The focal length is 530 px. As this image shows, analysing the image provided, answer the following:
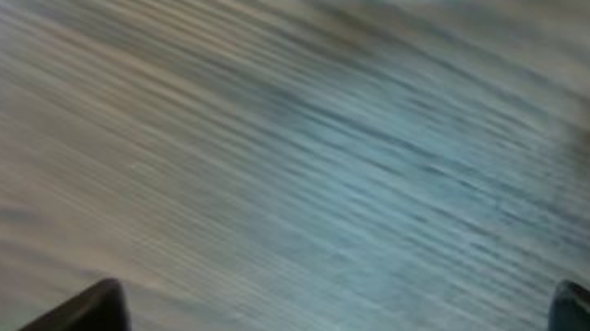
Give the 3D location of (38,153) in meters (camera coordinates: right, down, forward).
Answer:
(-0.087, -0.005, 0.186)

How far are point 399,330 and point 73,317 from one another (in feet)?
0.34

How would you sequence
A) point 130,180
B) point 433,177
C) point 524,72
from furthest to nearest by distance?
point 130,180 > point 433,177 > point 524,72

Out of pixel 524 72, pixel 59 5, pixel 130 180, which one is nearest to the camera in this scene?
pixel 524 72

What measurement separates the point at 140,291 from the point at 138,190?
47 mm

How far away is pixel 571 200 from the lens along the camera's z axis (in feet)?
0.38

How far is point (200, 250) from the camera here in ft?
0.58

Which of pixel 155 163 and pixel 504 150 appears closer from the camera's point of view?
pixel 504 150

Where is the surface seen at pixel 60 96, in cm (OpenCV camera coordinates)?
(-7.2, -2.2, 16.7)

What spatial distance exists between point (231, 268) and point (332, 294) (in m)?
0.03

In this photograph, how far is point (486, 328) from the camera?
0.477ft

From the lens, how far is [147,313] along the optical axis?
0.21 m

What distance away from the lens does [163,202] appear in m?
0.17

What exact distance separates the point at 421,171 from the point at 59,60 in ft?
0.36

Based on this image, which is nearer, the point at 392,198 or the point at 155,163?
the point at 392,198

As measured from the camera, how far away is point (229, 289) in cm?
18.0

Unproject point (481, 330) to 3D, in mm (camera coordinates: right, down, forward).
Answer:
(52, 45, 146)

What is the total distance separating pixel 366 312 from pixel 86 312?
0.10m

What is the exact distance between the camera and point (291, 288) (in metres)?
0.17

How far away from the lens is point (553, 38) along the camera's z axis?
0.10m

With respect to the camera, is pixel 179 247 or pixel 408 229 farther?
pixel 179 247

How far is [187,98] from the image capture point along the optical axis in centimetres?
14.7

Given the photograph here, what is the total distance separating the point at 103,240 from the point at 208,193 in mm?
57
